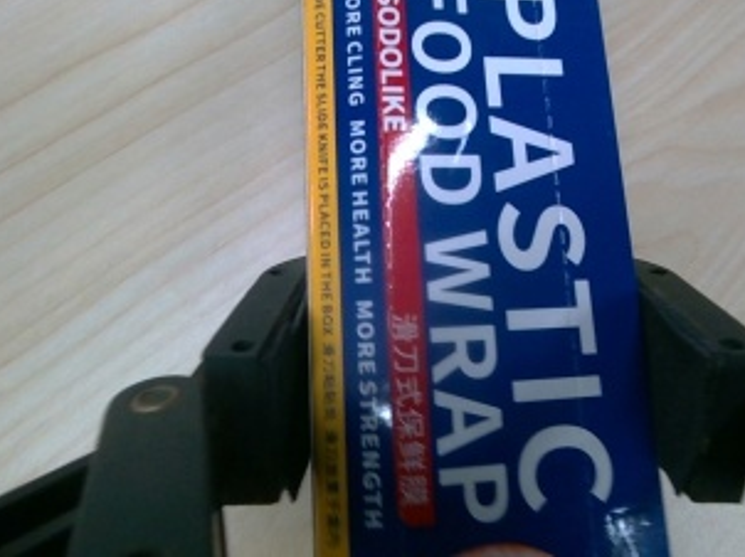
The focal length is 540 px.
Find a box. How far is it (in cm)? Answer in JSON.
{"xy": [482, 439], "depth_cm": 8.1}
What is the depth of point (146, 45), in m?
0.138
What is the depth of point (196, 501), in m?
0.051
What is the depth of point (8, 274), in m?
0.123
